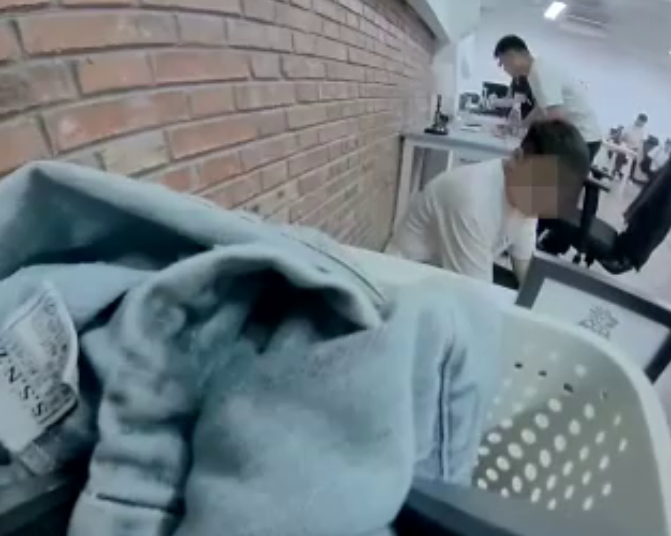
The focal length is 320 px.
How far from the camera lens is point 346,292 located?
0.243 feet

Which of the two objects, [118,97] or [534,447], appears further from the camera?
[118,97]

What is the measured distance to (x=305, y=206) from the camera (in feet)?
3.002

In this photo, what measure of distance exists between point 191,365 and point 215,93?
1.865 feet

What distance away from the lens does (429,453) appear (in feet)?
0.253

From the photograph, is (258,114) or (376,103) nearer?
(258,114)

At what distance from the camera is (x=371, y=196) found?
4.980 feet

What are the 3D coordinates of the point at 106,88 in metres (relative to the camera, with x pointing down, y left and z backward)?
(-0.241, 0.269, -0.322)

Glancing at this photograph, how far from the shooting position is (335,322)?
76 mm

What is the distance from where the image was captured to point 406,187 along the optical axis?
1.983 m

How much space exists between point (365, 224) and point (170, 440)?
149.6cm

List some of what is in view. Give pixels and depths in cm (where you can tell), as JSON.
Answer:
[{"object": "basket wall", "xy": [577, 419]}, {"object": "jacket", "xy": [234, 481], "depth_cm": 5.3}]

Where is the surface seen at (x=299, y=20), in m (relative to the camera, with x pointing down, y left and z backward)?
(-0.586, 0.053, -0.692)

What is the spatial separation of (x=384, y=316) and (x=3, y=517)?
9.1 cm

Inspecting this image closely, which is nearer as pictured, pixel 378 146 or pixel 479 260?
pixel 479 260

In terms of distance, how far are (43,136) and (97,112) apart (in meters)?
0.078

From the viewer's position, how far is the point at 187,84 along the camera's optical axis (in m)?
0.445

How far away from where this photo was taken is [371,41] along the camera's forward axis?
1149 millimetres
